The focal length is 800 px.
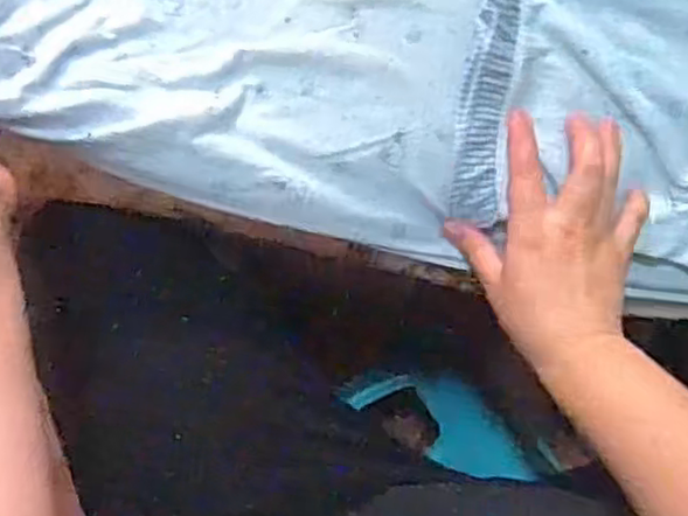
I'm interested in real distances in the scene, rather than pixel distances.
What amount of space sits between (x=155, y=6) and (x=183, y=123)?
3.05 inches

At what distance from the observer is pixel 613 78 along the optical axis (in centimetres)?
48.6

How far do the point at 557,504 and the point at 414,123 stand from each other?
0.244 m

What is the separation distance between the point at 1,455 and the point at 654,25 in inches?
16.91

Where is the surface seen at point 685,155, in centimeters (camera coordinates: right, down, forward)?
(21.1, -6.5, 50.0)

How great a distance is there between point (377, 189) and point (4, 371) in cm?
23.6

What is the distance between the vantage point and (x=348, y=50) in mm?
475

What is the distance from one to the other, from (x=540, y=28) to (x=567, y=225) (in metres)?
0.121

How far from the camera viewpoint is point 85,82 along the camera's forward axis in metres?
0.429

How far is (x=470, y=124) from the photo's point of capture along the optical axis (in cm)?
48.1

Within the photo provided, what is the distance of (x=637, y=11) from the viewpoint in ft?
1.570

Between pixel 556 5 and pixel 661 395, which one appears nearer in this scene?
pixel 661 395

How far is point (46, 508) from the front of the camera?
0.362 m

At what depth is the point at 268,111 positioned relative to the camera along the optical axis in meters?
0.472

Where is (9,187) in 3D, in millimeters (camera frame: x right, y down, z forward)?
(-174, -38, 404)

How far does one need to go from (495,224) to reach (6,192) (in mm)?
284

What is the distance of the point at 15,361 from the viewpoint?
37.2cm

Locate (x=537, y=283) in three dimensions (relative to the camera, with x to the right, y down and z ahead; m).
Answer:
(0.111, 0.013, 0.469)

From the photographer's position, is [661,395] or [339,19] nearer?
[661,395]

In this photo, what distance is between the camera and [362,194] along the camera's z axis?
489 mm
